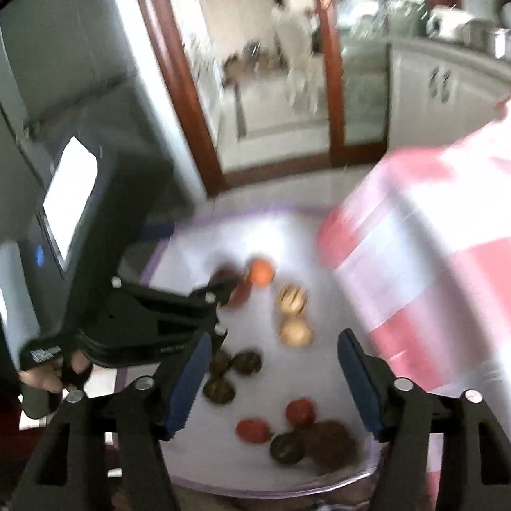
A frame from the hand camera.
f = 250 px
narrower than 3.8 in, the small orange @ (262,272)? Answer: Yep.
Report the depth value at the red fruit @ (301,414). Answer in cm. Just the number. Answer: 25.3
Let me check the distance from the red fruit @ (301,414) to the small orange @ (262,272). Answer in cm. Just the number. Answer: 20.7
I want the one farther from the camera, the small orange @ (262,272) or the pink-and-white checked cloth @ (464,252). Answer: small orange
